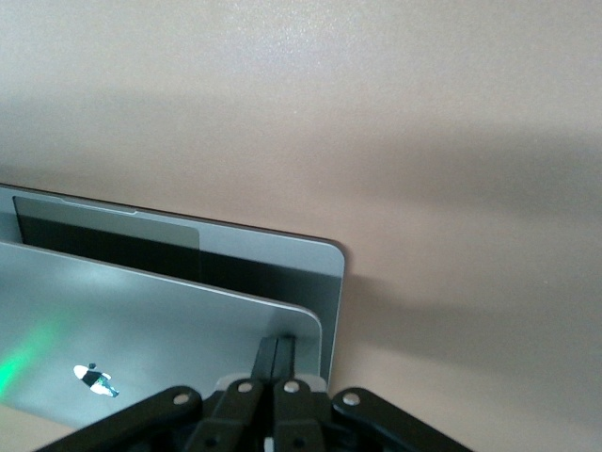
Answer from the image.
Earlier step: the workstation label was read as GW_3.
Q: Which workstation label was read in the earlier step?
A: The workstation label was read as GW_3.
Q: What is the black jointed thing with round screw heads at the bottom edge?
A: The robot's gripper
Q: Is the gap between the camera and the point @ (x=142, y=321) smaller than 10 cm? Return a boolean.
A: false
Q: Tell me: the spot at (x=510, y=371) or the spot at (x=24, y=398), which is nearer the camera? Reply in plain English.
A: The spot at (x=510, y=371), by the look of it.
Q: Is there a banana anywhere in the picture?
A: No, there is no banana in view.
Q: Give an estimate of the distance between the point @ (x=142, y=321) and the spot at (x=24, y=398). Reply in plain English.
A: They're about 17.8 cm apart.
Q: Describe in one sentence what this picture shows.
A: A black gripper is in front of what looks like a partly open silver laptop on a plain beige surface, with a green glow on the laptop's lid.
